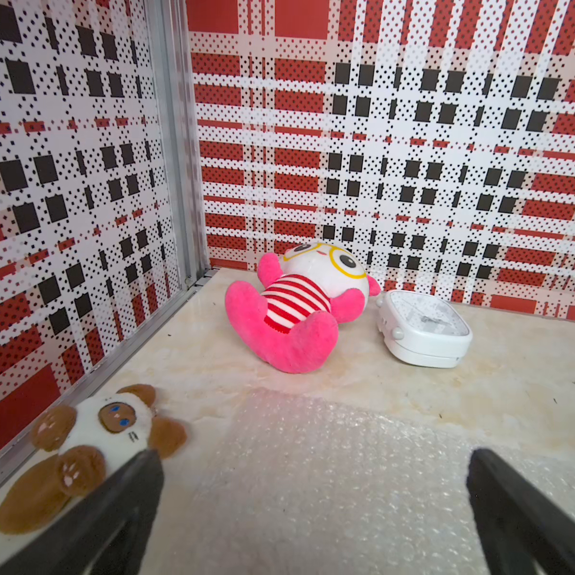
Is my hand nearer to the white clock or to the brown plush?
the brown plush
